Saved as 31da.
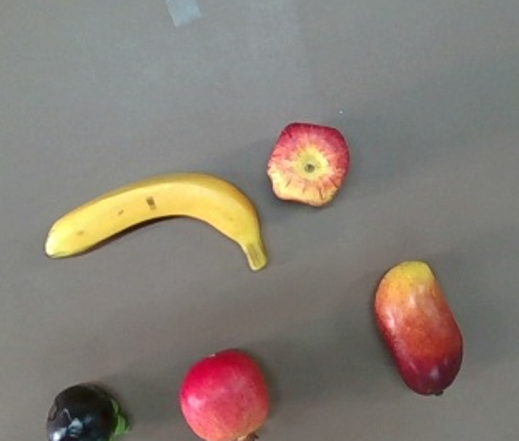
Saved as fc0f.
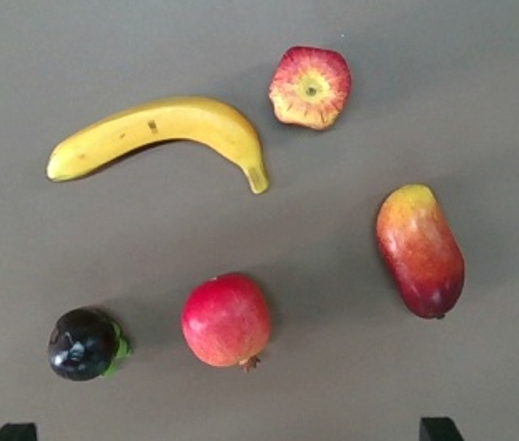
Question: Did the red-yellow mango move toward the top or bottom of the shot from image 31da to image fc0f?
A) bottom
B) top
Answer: B

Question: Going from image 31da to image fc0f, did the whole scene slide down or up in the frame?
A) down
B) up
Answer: B

